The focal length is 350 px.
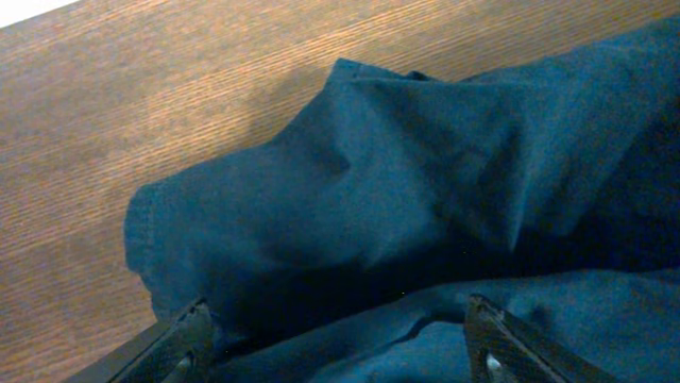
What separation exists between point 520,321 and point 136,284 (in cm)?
17.0

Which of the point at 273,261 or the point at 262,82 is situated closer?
the point at 273,261

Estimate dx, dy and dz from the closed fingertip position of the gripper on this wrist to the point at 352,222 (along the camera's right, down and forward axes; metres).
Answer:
(0.006, -0.020, 0.065)

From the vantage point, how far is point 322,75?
0.19 metres

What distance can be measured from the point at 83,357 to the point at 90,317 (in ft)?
0.06

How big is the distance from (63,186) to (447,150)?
0.669 feet

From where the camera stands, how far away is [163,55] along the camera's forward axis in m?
0.20

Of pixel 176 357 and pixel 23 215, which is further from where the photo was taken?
pixel 23 215

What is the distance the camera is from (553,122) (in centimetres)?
15.5

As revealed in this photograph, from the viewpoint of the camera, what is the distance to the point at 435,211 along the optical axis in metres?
0.16

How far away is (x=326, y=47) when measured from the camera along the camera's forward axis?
0.637ft

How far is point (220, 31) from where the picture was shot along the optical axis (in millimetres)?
203

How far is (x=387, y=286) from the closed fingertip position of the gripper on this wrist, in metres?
0.07

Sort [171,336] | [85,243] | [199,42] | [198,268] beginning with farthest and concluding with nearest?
[199,42] → [85,243] → [198,268] → [171,336]

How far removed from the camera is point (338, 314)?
165 mm

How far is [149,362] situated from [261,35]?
0.600 feet

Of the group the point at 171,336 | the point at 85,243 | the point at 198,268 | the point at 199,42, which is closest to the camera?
the point at 171,336

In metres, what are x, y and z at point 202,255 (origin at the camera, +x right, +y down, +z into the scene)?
(-0.061, 0.028, 0.151)

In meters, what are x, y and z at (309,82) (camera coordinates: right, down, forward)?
(-0.017, -0.060, 0.190)

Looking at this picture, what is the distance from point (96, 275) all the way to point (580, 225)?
24.0 centimetres

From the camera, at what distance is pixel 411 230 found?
160 mm

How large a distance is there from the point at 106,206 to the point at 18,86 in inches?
4.05

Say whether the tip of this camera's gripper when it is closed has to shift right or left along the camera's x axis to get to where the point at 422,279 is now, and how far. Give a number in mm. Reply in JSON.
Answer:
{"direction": "right", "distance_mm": 39}

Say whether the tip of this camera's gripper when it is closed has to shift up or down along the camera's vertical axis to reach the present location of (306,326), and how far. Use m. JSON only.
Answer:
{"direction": "down", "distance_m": 0.030}

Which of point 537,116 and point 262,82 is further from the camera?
point 262,82

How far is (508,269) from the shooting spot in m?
0.16

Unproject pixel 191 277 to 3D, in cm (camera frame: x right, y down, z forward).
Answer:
(-6.5, 3.7, 15.0)
